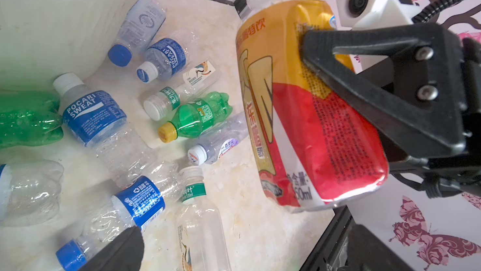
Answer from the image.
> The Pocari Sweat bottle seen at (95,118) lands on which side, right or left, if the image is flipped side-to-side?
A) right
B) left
A)
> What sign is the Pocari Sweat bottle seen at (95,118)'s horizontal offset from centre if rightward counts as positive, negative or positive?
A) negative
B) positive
A)
